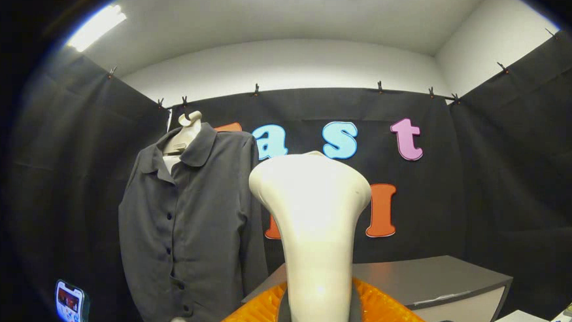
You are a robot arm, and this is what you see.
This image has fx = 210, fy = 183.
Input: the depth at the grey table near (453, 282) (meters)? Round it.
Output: About 0.28 meters from the camera.
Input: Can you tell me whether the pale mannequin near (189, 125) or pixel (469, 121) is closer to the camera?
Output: It's the pale mannequin near (189, 125).
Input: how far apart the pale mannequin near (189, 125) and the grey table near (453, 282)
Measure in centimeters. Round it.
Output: Looks like 86 centimeters.
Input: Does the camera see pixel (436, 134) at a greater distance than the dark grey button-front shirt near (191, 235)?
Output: yes
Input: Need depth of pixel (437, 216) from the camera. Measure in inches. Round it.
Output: Maybe 38 inches.
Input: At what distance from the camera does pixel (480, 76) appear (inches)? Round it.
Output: About 46 inches.
